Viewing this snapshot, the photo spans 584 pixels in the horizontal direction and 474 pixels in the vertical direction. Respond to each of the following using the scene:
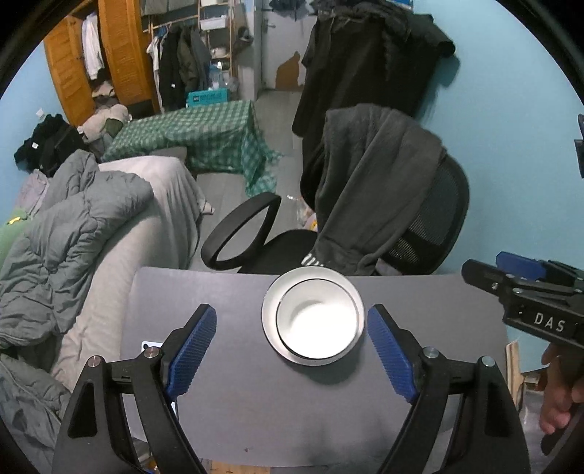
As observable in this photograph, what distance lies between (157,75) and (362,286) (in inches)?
83.40

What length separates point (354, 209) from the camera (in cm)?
56.7

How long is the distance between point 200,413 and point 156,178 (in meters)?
0.931

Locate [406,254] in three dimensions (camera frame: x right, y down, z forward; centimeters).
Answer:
(32.7, 2.7, 57.2)

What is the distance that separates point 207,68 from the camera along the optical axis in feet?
4.123

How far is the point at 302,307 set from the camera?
0.971 feet

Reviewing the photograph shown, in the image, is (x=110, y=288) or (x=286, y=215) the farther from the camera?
(x=286, y=215)

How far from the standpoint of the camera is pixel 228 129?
1.200m

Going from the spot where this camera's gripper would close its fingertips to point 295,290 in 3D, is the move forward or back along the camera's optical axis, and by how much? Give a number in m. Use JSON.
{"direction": "forward", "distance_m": 0.165}

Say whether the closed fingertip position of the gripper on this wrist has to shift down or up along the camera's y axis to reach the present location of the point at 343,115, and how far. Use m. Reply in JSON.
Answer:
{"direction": "up", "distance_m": 0.332}

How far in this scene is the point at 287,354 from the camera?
30.6 cm

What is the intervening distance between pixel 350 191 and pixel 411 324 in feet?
1.138

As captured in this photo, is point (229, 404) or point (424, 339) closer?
point (229, 404)

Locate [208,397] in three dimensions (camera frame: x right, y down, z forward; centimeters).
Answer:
(-14.0, 26.3, 30.0)

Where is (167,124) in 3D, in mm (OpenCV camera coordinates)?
(-857, -843, 1222)

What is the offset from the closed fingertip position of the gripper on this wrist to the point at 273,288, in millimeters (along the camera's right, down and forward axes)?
(-27, 36, 226)

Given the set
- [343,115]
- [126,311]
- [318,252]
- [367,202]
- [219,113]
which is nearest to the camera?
[126,311]

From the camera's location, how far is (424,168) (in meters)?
0.407

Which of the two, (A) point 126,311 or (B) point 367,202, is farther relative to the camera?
(B) point 367,202

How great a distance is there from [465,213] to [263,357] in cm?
51.4

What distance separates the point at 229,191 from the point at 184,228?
441 millimetres

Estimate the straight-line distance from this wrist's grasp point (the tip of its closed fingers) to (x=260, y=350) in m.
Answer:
0.272

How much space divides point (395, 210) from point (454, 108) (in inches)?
20.85

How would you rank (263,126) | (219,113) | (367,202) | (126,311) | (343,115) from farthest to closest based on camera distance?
(263,126) → (219,113) → (367,202) → (343,115) → (126,311)

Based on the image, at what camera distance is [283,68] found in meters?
1.961

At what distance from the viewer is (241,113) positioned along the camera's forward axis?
4.201ft

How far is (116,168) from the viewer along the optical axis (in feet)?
2.849
